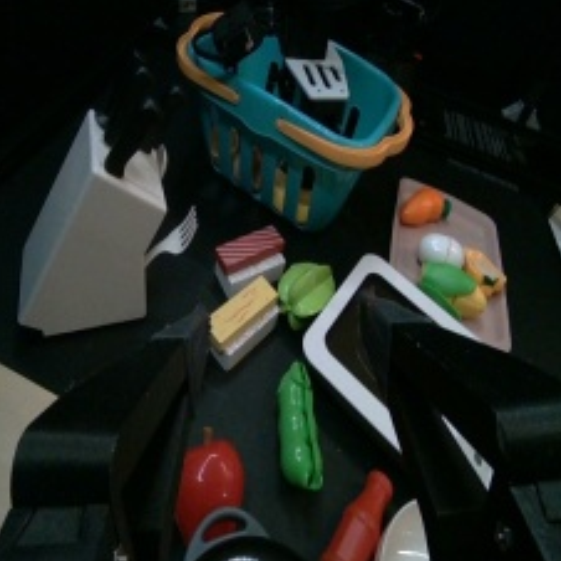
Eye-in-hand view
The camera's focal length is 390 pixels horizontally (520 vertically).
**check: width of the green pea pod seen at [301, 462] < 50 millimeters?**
yes

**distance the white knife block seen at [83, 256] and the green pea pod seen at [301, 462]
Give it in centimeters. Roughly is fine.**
Around 19 centimeters, point to point.

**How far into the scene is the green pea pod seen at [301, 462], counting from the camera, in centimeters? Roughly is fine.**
About 27 centimeters.

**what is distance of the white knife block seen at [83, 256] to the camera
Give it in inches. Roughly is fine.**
Roughly 11 inches from the viewpoint.

